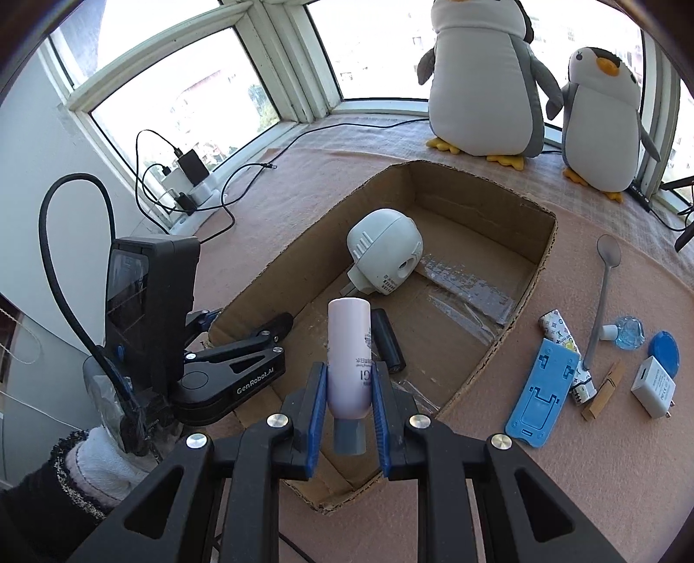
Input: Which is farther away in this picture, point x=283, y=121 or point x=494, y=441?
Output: It's point x=283, y=121.
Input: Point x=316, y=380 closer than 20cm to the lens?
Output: Yes
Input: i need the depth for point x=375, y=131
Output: 42.8cm.
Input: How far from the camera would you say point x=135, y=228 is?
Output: Around 34.5cm.
